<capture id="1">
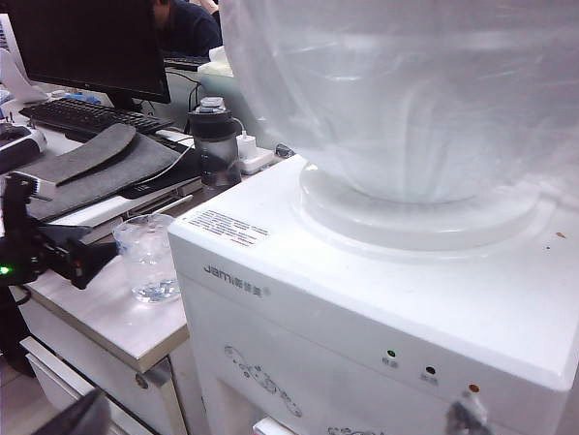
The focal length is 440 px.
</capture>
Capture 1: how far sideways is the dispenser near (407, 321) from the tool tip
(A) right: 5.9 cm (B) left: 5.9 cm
(A) right: 5.9 cm
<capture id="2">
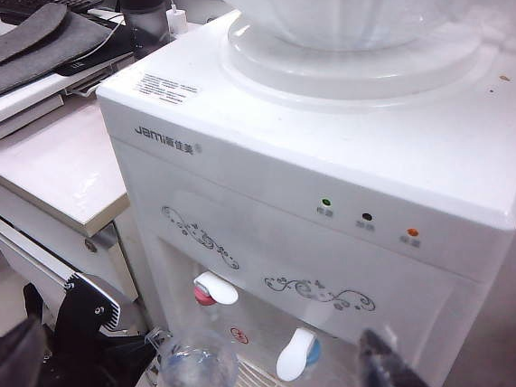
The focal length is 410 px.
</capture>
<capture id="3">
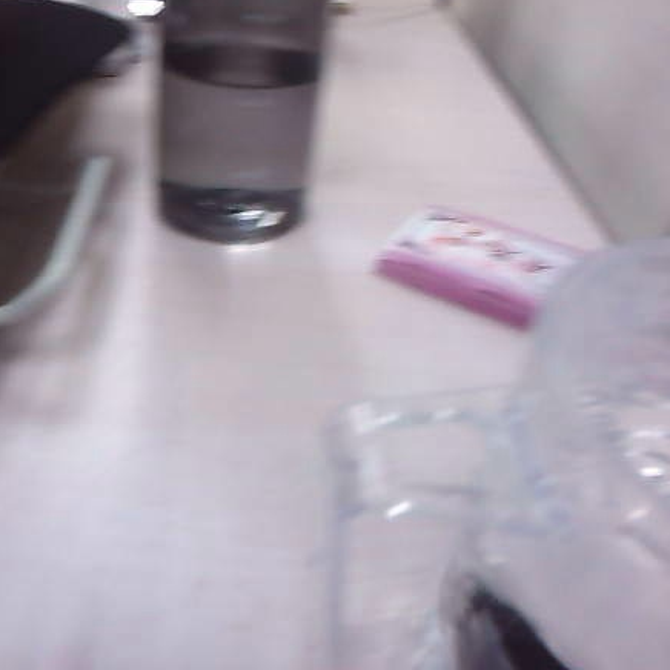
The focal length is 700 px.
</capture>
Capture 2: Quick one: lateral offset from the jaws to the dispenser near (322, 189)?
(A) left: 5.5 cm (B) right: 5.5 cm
(B) right: 5.5 cm
